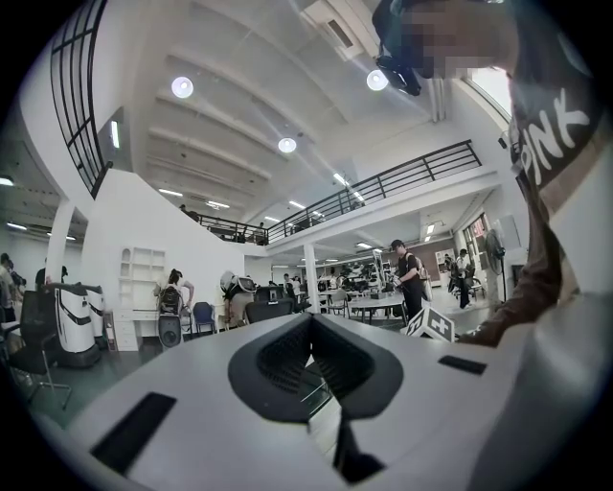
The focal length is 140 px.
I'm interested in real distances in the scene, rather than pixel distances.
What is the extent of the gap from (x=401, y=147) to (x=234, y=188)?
6.602 meters

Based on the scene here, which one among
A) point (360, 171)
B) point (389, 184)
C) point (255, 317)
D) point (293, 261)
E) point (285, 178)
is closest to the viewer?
point (255, 317)

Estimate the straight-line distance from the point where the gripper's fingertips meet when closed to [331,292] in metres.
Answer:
4.161

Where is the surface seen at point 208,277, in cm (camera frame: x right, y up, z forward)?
(-239.0, -78.6, 304.3)

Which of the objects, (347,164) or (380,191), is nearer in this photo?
(380,191)

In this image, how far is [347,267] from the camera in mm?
4055

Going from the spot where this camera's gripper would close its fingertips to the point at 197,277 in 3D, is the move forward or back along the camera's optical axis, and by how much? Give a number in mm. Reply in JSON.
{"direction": "forward", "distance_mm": 2722}

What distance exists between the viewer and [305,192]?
578.6 cm

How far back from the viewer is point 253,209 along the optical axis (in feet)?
22.312

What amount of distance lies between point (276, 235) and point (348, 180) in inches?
139.12

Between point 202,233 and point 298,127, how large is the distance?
4.157 meters

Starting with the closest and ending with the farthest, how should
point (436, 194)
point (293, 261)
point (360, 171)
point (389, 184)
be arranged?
point (436, 194)
point (389, 184)
point (360, 171)
point (293, 261)

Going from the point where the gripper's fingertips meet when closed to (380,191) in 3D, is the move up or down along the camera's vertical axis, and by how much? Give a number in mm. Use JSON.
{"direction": "up", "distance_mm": 1548}

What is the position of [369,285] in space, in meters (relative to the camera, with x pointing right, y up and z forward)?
(1.512, -0.991, 3.330)

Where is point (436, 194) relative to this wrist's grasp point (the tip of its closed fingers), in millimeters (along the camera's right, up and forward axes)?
(2779, 1158, 2321)

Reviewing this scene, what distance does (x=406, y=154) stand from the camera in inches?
126.33

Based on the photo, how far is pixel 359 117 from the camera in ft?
11.053

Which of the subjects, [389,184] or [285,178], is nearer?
[389,184]

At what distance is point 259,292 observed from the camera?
54.32 inches

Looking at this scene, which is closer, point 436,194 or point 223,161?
point 436,194

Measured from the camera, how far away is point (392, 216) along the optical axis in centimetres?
306.1

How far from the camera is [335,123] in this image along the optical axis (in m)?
3.702

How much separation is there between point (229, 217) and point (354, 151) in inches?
267.37

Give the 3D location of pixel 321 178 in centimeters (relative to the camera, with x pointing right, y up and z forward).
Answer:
(52.5, 254.5, 525.5)

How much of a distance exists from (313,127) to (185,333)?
644.2 centimetres

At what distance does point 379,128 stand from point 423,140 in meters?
1.381

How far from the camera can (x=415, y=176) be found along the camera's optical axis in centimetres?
297.5
